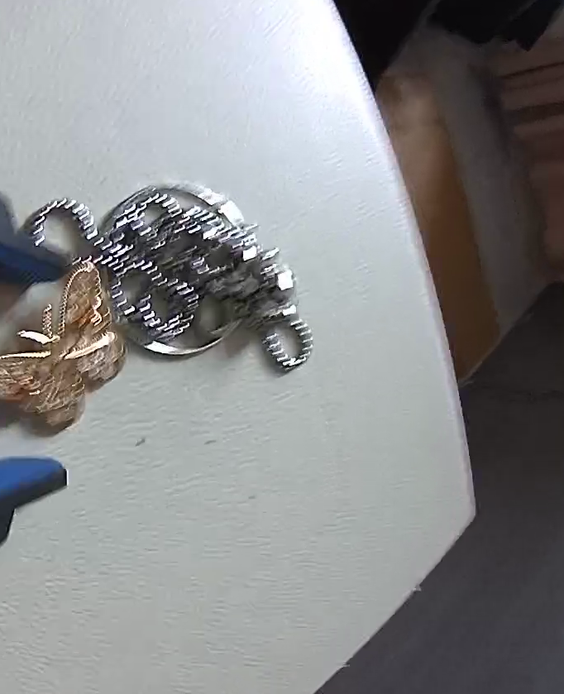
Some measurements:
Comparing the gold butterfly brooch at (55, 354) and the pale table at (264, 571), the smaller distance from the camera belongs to the gold butterfly brooch.
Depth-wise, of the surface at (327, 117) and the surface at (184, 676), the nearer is the surface at (184, 676).
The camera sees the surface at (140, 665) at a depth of 0.132 meters.
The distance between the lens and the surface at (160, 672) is 0.137 meters.
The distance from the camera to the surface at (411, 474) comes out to 0.217 meters.
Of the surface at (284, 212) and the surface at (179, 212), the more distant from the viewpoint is the surface at (284, 212).
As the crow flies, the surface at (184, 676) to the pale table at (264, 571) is 0.046 meters.
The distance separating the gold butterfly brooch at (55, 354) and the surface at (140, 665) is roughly 0.101 meters.
